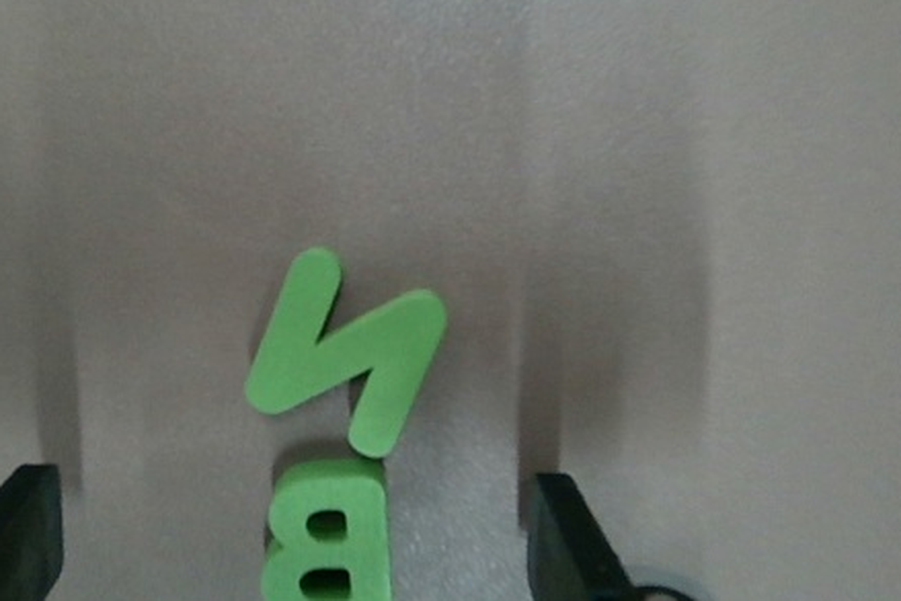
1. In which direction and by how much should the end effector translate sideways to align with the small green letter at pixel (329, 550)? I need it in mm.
7 right
